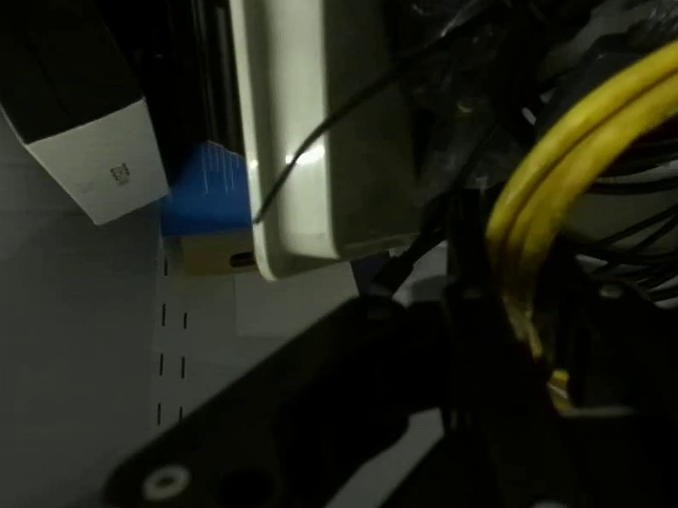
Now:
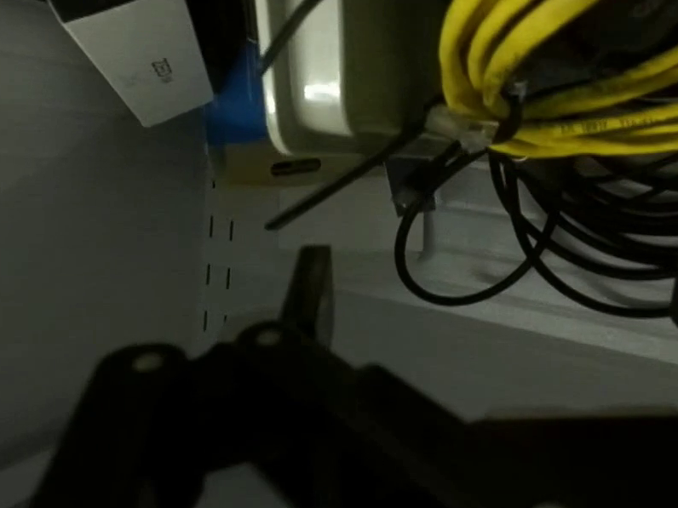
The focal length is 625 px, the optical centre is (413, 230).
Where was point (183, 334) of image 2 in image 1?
[138, 428]
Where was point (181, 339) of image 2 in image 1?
[138, 433]
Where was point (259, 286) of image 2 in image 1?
[217, 373]
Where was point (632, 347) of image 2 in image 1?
hidden
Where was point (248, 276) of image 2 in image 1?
[204, 364]
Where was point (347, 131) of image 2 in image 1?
[333, 255]
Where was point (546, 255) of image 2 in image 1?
hidden
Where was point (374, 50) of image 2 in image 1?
[354, 176]
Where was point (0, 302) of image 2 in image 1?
out of view
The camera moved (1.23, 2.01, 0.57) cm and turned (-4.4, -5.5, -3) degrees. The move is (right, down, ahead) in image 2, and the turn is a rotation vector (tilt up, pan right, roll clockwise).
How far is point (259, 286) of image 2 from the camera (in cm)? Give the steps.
Match in image 1: (217, 373)
Lens distortion: small
Without the rotation = (217, 373) rotated by (4.4, 5.5, 3) degrees = (278, 312)
Disparity in y = 312 - 286 = 26 px
Pixels from centre = 312 - 230 = 82 px
Depth = (focal length · move down - pixels from centre · move ahead) / disparity = (625 · 2.01 - 82 · 0.57) / 26 = (1256.25 - 46.74) / 26 = 1209.51 / 26 = 46.5 cm
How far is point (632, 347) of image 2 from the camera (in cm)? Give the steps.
Match in image 1: hidden, so can't triangulate
Depth by eye ≈ 35.4 cm
